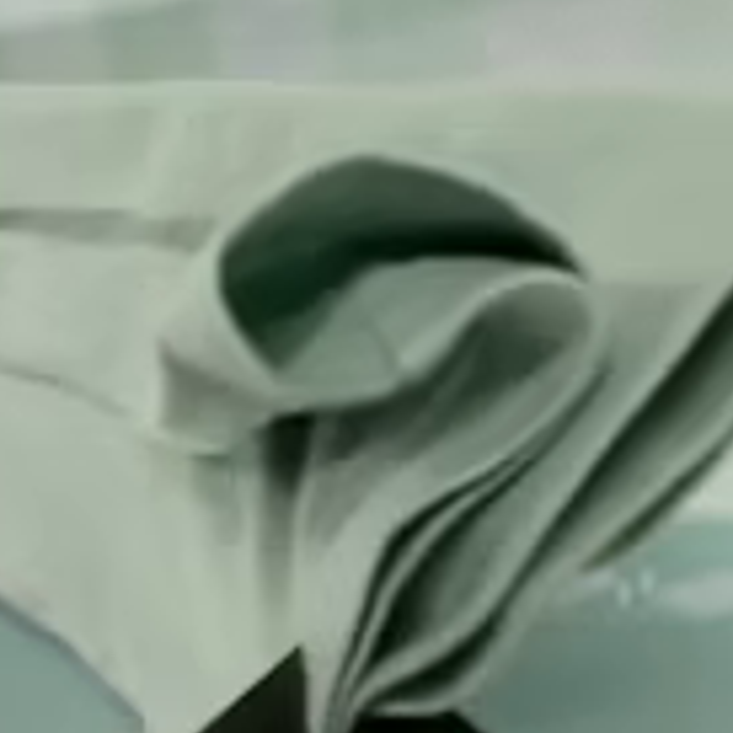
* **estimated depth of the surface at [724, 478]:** 28cm
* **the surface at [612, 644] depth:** 31cm
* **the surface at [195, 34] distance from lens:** 34cm
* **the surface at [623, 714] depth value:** 31cm
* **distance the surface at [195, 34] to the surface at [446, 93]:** 8cm
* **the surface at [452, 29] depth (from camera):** 30cm
